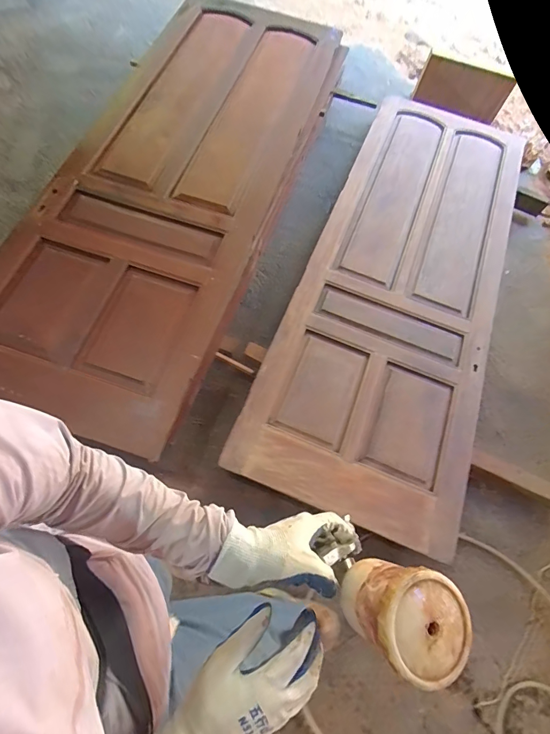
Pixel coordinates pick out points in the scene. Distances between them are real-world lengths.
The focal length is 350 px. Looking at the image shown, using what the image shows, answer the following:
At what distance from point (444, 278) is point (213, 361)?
1.086 metres

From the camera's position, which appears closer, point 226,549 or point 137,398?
point 226,549

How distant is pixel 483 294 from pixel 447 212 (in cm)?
46.2

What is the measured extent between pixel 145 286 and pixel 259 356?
50.0 centimetres

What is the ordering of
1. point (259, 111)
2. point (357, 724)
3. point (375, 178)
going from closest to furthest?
1. point (357, 724)
2. point (259, 111)
3. point (375, 178)

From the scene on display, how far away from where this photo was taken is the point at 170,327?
1216 mm

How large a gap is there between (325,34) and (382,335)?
142.4 cm

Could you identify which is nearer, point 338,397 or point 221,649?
point 221,649

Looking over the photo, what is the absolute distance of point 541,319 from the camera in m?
1.668

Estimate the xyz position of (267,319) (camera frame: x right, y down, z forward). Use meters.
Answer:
(-0.033, -0.219, 1.624)

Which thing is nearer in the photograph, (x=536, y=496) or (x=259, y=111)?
(x=536, y=496)

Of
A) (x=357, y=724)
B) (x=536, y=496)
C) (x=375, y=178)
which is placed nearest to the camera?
(x=357, y=724)

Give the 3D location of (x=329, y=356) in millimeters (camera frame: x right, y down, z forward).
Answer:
(218, -42, 1428)

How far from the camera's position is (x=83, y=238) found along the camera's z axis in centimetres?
132.5

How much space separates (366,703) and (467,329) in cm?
138.5

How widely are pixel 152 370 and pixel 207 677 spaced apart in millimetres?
951

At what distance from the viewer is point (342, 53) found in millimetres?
1689

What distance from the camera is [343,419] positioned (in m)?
1.320

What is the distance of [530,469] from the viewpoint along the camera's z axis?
1.379 metres

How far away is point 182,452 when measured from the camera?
131.5 centimetres

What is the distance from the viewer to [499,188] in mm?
1776

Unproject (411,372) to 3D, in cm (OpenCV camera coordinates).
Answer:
(54.4, 2.0, 141.9)

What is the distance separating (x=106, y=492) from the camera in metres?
0.335
